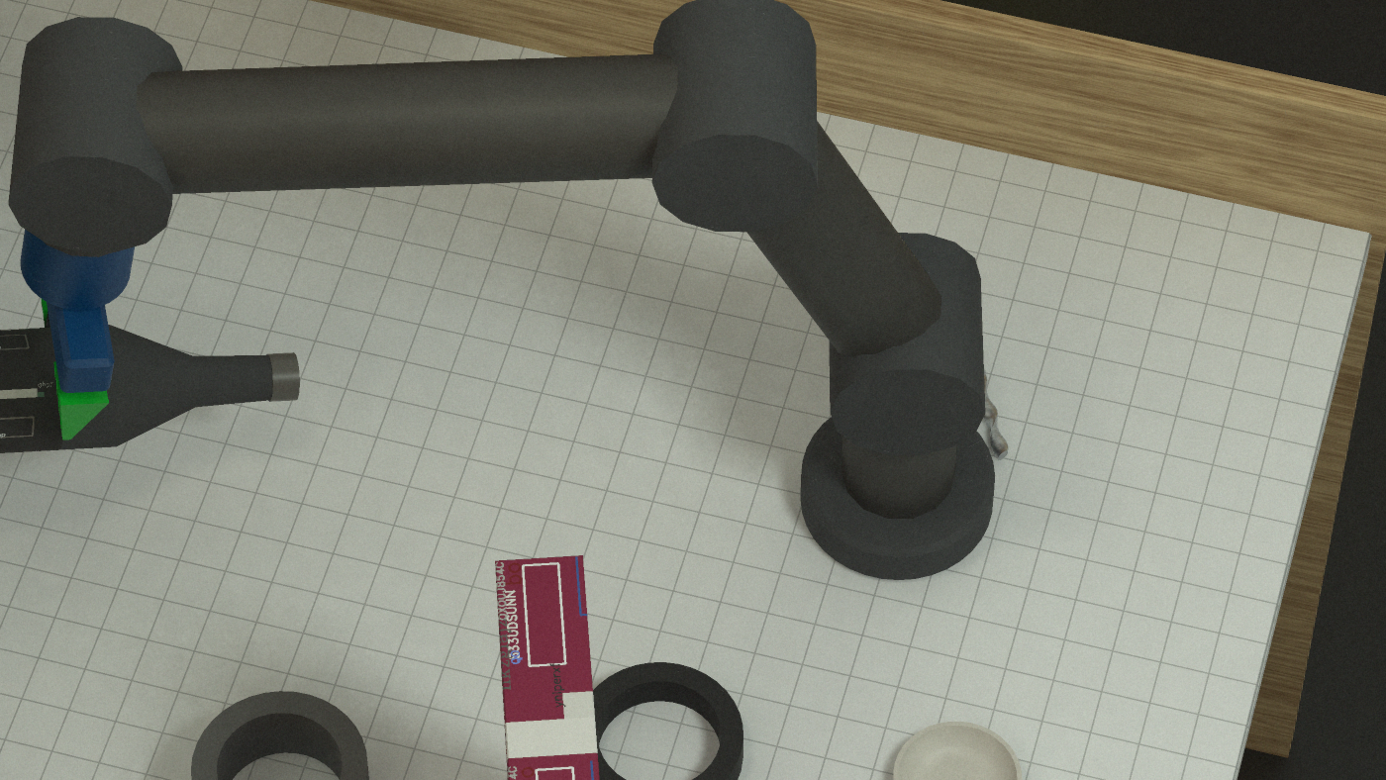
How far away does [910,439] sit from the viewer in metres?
3.126

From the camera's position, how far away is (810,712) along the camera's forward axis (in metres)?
3.187

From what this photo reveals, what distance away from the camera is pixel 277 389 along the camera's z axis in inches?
125.89

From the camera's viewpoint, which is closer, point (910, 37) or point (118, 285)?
point (118, 285)

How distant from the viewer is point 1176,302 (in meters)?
3.364

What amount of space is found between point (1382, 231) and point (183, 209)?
795mm

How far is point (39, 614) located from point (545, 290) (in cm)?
40.3

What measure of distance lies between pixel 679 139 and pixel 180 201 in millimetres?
620

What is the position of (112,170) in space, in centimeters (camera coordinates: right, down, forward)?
(-33.1, -12.5, 291.9)

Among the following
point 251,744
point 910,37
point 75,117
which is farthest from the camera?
point 910,37

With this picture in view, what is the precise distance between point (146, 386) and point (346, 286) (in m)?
0.250

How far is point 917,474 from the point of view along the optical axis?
318.6 cm

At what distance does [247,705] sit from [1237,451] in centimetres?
66.2

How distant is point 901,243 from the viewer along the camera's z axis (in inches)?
120.15

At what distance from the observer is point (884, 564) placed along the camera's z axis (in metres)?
3.224

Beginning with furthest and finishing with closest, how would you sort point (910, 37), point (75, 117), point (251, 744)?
point (910, 37) → point (251, 744) → point (75, 117)

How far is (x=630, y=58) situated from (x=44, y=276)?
15.14 inches

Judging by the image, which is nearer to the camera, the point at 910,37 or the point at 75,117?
the point at 75,117

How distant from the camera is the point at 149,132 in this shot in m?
2.936

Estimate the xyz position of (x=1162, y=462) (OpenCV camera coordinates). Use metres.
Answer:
(0.302, 0.047, 3.293)

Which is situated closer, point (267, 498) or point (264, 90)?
point (264, 90)

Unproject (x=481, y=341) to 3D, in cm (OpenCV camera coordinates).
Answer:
(-13.8, -3.1, 334.6)

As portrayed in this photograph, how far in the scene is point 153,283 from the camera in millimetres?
3372
